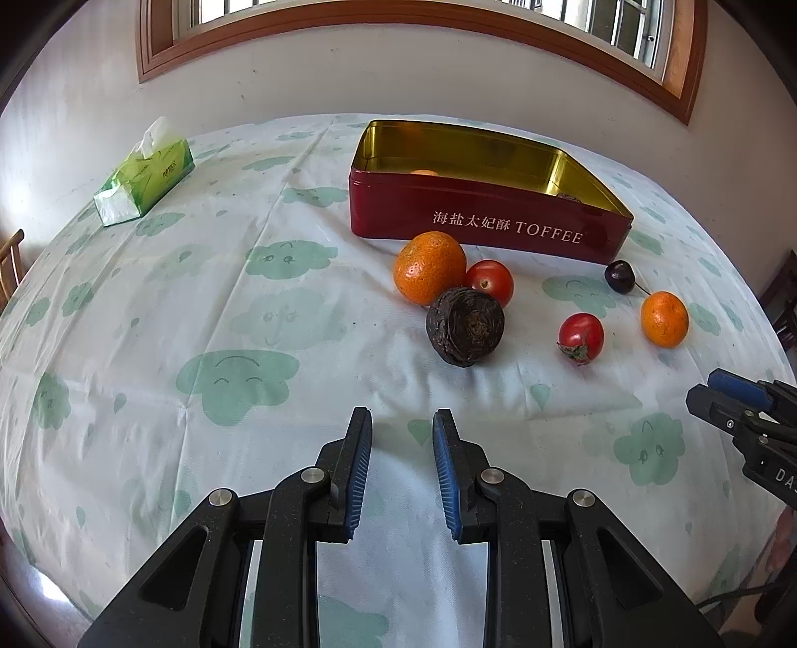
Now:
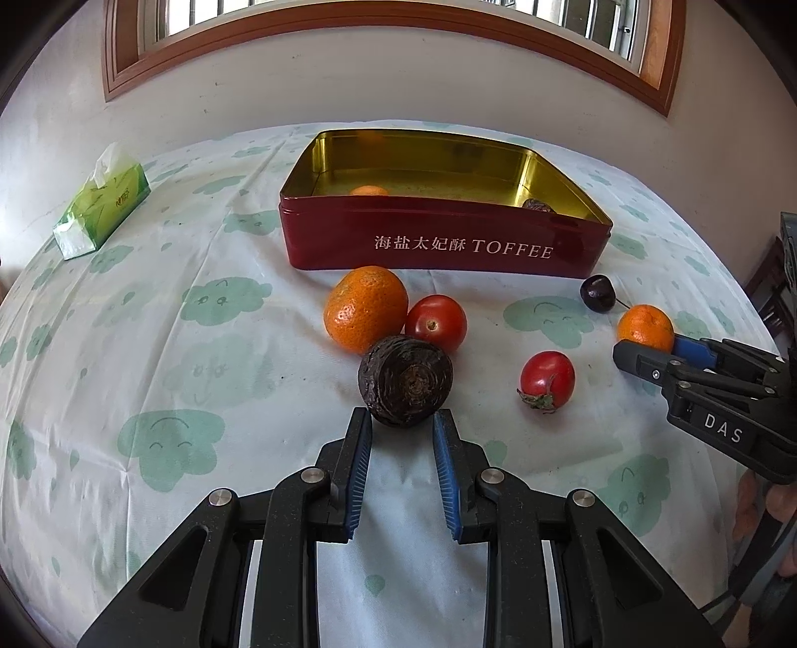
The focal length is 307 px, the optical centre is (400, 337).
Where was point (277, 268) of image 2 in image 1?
[341, 234]
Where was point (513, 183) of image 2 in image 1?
[543, 180]
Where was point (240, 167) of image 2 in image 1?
[286, 149]
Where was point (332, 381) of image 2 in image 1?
[400, 327]
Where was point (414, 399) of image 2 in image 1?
[475, 339]
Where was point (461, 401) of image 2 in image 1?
[509, 349]
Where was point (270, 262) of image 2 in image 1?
[334, 229]
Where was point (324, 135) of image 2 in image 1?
[375, 123]
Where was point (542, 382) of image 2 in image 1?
[577, 336]
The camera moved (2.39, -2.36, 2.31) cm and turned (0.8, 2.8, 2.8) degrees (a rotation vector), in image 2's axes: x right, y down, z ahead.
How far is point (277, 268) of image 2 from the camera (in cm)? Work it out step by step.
Match in image 1: (341, 234)
Lens distortion: too large to triangulate
Depth by eye ≈ 19.1 cm
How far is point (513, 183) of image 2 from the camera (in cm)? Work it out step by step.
Match in image 1: (543, 180)
Lens distortion: too large to triangulate
Depth by eye ≈ 31.3 cm
